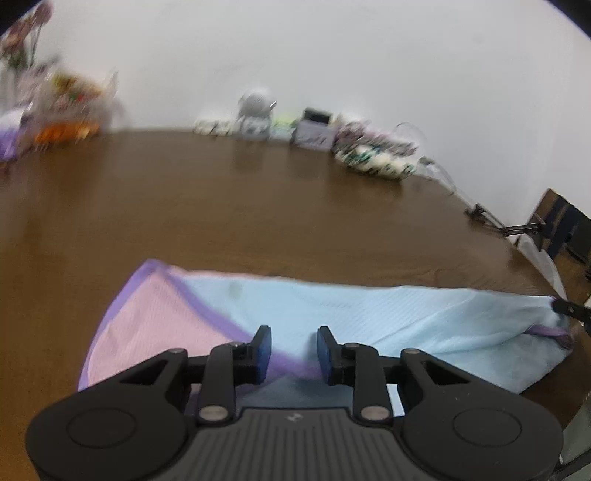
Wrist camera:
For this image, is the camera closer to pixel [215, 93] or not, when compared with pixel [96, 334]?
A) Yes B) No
B)

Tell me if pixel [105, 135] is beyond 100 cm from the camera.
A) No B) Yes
A)

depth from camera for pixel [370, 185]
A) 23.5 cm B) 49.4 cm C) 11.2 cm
B)

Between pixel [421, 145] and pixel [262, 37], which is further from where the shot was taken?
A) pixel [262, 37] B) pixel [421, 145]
B)

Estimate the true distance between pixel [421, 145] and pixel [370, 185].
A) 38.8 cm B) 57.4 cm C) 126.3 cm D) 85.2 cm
A)

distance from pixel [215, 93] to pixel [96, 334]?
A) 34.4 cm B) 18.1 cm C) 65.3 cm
C)

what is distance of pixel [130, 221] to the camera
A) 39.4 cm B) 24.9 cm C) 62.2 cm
B)

